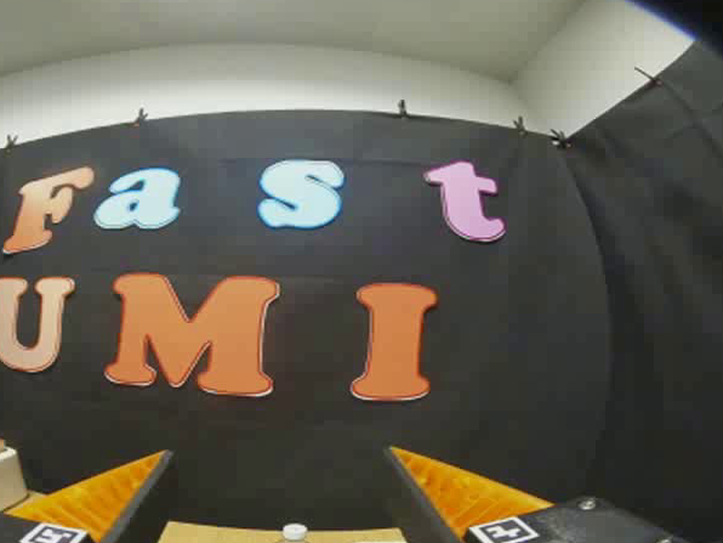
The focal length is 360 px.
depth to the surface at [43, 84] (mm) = 721
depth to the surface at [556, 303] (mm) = 771
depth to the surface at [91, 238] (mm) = 598
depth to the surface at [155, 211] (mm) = 637
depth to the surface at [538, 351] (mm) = 736
